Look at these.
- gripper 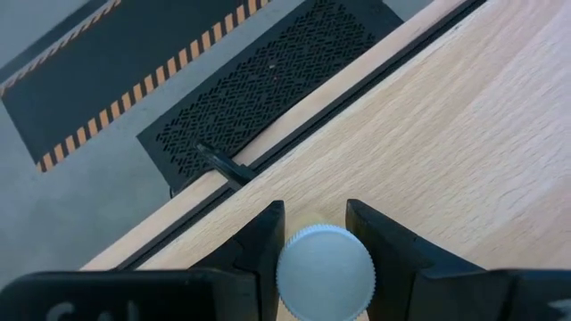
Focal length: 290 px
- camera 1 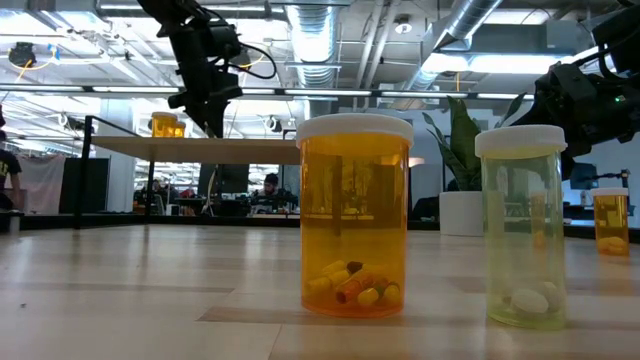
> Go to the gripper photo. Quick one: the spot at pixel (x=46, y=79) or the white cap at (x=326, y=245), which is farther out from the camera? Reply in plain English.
The spot at pixel (x=46, y=79) is the farther one.
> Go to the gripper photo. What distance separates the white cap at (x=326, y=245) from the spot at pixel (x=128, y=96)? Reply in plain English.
Roughly 1.44 meters.
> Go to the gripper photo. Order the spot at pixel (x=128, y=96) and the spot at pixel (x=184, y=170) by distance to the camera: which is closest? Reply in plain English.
The spot at pixel (x=184, y=170), by the look of it.
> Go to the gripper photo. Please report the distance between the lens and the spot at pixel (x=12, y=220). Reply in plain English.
1.28 meters.
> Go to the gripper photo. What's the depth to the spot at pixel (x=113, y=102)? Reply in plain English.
Maybe 1.28 meters.
